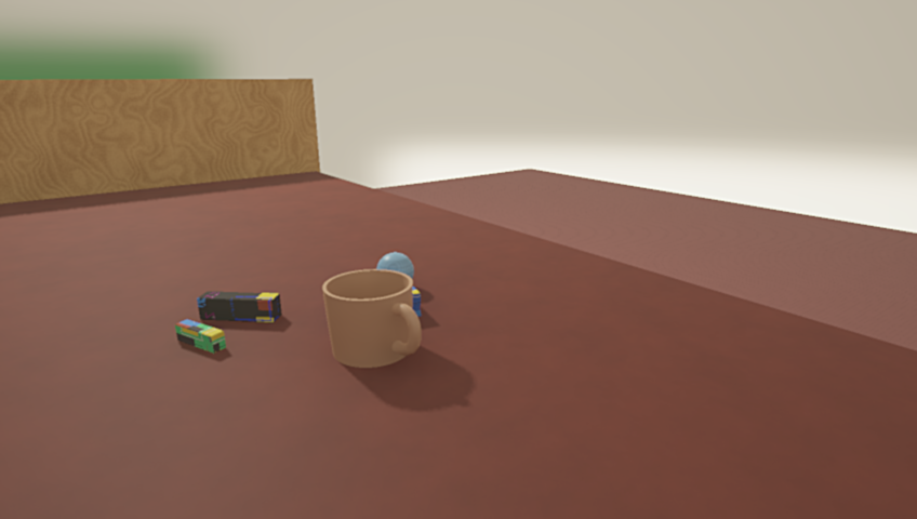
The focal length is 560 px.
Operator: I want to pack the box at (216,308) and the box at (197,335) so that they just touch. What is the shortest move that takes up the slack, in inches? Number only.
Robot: 1.4
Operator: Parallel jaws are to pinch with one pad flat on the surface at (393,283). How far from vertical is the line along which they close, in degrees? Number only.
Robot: 87
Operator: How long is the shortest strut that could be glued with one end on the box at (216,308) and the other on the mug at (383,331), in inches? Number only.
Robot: 3.3
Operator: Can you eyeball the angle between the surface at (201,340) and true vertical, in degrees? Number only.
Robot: 1
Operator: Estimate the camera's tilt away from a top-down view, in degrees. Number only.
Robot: 72
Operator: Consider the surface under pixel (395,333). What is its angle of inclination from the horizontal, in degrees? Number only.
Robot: 86
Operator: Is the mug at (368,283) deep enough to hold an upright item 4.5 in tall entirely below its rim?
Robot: no
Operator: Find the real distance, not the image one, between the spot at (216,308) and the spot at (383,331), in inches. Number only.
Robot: 8.1
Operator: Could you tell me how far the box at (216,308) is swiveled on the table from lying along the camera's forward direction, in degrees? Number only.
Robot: 83
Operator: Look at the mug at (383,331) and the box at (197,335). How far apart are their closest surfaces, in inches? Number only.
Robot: 3.8
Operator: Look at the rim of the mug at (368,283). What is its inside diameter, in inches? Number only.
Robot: 2.8
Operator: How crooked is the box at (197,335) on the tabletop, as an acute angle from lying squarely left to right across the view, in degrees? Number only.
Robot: 30
